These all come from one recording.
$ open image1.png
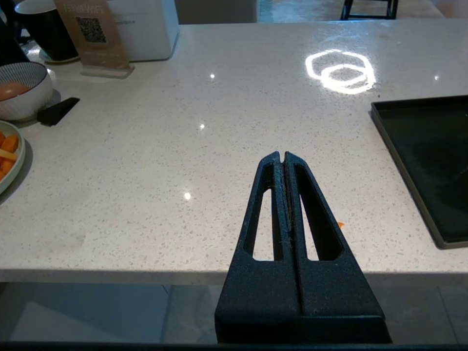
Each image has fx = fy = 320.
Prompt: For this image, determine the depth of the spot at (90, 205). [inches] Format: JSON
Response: {"value_in": 16.5}

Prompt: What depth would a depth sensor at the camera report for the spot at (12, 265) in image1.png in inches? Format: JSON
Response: {"value_in": 14.5}

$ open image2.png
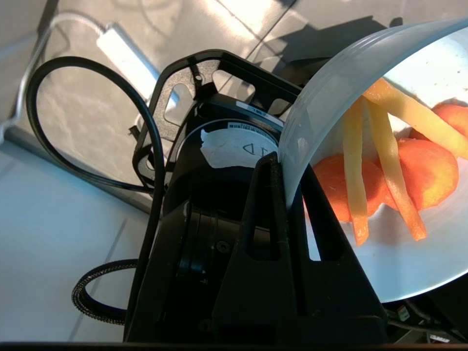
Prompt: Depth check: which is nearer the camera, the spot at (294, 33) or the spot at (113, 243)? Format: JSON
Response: {"value": "spot at (294, 33)"}

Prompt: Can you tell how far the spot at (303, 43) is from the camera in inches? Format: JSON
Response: {"value_in": 27.0}

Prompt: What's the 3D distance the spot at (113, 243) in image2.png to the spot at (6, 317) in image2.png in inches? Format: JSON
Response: {"value_in": 11.6}

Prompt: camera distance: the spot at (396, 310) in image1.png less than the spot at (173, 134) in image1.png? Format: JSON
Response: {"value": false}

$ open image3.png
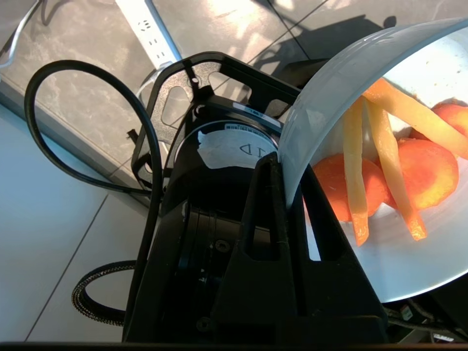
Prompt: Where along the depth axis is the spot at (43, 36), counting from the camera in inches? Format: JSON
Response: {"value_in": 29.8}

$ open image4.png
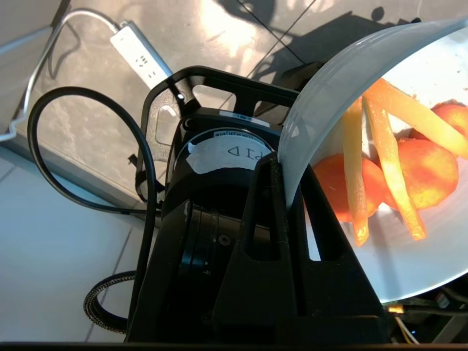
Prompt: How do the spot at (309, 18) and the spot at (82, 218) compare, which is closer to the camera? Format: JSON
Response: {"value": "spot at (309, 18)"}

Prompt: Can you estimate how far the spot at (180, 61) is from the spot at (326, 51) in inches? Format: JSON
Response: {"value_in": 13.1}

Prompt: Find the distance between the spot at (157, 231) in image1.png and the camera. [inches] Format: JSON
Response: {"value_in": 15.1}

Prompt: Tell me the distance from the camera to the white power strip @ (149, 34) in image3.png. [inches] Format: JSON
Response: {"value_in": 27.2}

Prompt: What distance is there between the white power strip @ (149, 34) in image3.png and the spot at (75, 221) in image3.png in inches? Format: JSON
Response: {"value_in": 18.8}

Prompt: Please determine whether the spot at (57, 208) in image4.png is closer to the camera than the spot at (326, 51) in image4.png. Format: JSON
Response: {"value": false}

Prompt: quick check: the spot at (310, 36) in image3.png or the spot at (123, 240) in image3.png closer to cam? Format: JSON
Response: {"value": "spot at (310, 36) in image3.png"}

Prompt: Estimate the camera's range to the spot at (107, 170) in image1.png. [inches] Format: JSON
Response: {"value_in": 17.9}

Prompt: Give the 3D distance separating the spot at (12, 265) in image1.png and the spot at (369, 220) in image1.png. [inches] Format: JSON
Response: {"value_in": 16.2}

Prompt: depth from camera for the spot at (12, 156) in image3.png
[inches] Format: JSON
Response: {"value_in": 30.2}

